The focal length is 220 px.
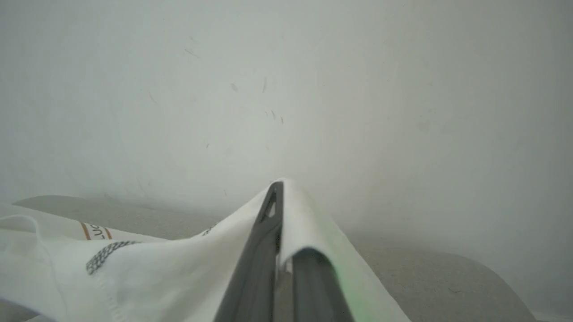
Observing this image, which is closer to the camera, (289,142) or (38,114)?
(289,142)

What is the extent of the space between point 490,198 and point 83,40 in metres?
0.92

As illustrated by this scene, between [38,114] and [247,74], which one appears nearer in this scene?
[247,74]

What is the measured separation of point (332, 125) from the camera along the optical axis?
1.394 feet

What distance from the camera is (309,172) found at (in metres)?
0.48

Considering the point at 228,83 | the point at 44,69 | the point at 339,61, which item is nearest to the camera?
the point at 339,61

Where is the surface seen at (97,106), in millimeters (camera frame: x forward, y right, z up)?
(548, -478, 138)

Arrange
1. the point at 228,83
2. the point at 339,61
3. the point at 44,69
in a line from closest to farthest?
the point at 339,61 → the point at 228,83 → the point at 44,69

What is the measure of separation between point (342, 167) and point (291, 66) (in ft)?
0.73

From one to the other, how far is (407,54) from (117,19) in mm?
552

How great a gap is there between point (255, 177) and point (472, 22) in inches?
18.71

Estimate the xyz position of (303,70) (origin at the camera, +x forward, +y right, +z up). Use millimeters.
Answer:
(391, 34, 159)

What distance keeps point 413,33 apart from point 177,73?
1.436ft

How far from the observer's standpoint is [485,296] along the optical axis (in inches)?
11.60

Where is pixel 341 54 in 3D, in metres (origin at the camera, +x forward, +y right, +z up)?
(0.366, 0.094, 0.176)

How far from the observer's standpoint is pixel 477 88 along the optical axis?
340 mm

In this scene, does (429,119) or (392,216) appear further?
(392,216)

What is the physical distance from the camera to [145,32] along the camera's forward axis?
43.0 cm

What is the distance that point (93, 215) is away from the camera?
45.8 centimetres

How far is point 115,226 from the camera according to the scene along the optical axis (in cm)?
42.4

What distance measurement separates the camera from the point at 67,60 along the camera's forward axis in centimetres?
50.8

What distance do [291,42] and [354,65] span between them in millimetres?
114

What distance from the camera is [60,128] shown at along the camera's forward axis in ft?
2.05
